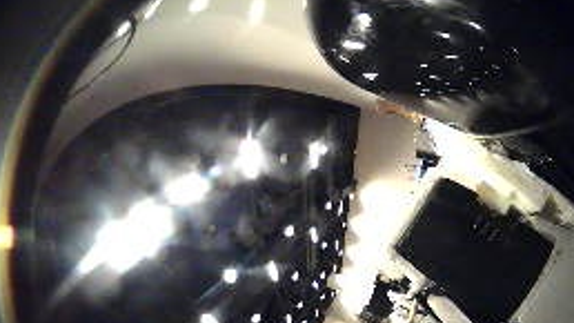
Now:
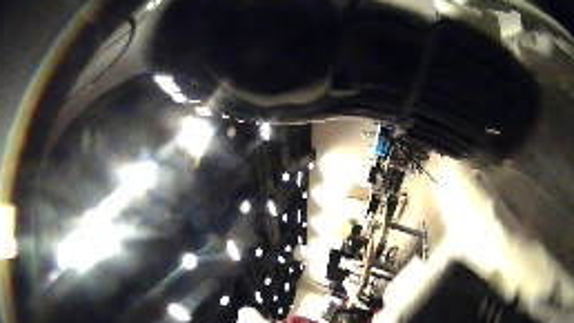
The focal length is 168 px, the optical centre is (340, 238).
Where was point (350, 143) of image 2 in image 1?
[389, 176]
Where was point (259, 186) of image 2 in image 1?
[303, 212]
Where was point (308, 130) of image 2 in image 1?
[351, 162]
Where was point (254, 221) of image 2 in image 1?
[295, 245]
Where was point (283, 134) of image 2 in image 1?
[329, 166]
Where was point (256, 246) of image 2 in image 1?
[294, 269]
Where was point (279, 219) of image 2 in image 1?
[318, 246]
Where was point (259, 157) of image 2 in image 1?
[306, 184]
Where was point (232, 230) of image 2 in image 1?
[273, 251]
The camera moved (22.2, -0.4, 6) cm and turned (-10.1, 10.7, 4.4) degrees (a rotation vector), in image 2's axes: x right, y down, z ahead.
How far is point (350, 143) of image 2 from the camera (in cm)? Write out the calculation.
In image 1: (389, 176)
Lens distortion: too large to triangulate
Depth ~ 511.3 cm
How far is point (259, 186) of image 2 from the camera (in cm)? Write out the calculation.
In image 1: (303, 212)
Lens distortion: too large to triangulate
Depth ~ 431.4 cm
